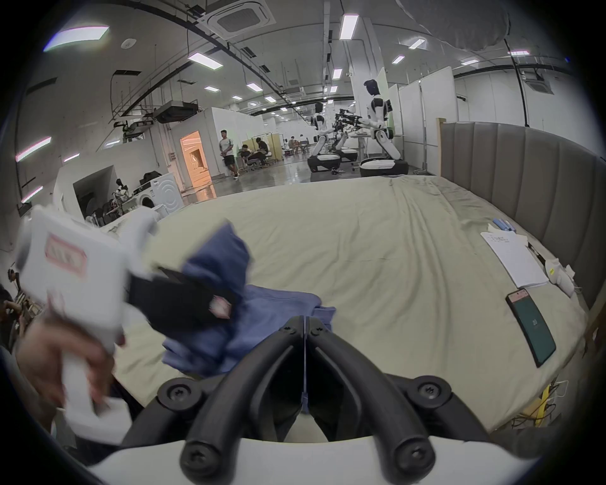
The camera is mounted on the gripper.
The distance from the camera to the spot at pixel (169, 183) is 2349 mm.
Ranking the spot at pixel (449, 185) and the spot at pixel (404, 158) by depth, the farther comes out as the spot at pixel (404, 158).
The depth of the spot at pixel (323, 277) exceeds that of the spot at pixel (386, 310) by 89 mm.
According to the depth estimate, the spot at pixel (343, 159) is 4561 mm from the camera.
